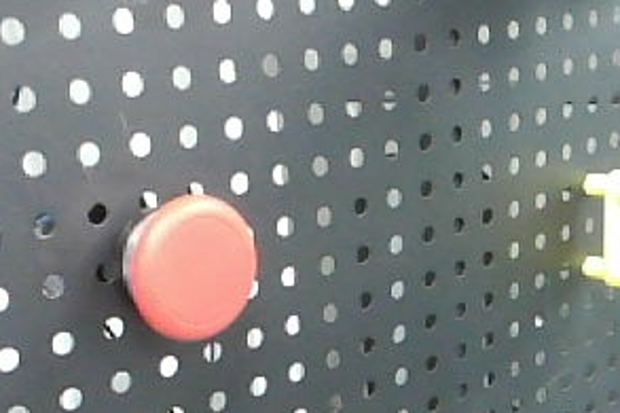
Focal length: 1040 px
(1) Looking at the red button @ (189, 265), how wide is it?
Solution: about 3.6 cm
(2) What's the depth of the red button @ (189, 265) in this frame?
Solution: about 26.7 cm
